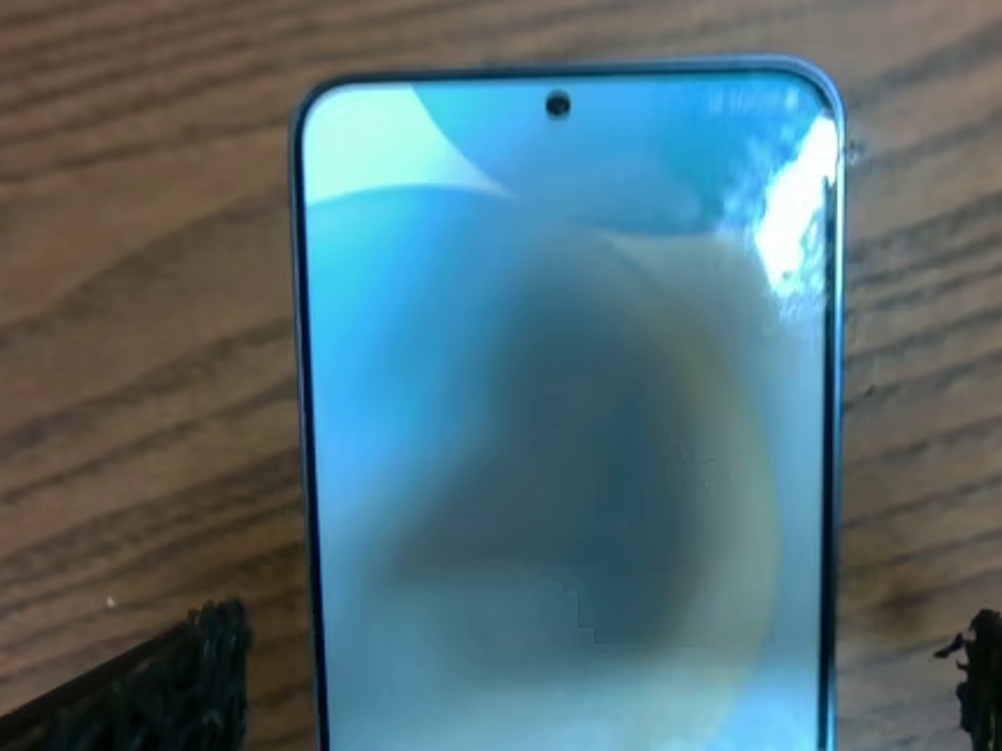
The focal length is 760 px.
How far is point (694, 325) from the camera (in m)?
0.103
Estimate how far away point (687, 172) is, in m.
0.101
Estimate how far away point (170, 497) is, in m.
0.117
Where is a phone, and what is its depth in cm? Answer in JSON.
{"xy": [569, 223], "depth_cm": 10.2}
